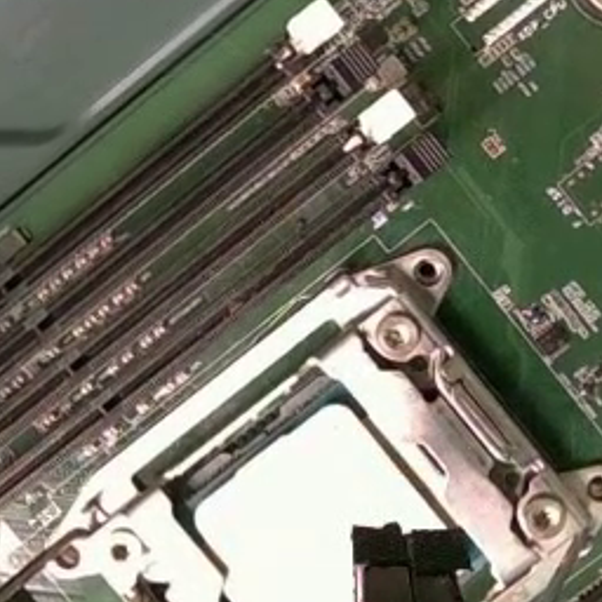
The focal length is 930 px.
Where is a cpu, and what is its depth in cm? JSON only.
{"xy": [281, 509], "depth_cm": 18.0}
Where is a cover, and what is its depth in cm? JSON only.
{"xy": [424, 379], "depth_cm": 18.2}
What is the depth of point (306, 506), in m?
0.180
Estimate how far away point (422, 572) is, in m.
0.138
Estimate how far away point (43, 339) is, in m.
0.185
